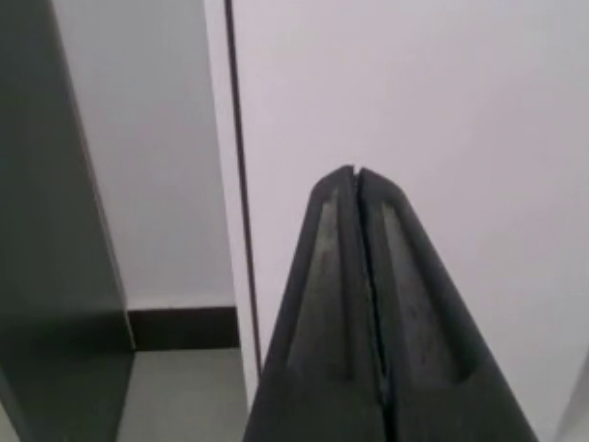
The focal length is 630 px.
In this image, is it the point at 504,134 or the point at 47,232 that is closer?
the point at 504,134

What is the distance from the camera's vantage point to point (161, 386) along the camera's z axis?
2.467 feet

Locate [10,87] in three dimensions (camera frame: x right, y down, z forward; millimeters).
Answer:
(-200, -94, 456)

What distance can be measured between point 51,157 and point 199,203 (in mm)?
176

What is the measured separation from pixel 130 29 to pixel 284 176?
11.38 inches

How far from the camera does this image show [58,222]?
544 mm

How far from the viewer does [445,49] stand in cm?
29.8

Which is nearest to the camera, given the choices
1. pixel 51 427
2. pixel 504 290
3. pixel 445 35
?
pixel 445 35

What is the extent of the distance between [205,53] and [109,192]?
0.607 ft

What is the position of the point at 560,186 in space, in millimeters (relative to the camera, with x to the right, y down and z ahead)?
(145, -19, 352)

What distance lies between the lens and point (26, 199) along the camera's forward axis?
0.480m

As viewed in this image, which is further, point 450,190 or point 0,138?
point 0,138

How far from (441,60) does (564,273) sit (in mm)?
172

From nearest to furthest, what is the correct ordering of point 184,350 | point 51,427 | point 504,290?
point 504,290 < point 51,427 < point 184,350

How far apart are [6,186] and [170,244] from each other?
26.9 cm

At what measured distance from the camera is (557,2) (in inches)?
11.29

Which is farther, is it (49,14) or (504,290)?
(49,14)

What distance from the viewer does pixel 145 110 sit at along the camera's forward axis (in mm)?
594

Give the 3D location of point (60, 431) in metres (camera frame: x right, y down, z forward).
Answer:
(-0.195, 0.175, 0.542)

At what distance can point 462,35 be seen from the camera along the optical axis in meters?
0.294

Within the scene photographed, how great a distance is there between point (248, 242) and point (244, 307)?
0.174ft

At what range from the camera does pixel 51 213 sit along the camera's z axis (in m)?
0.524

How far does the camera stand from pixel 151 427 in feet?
2.349
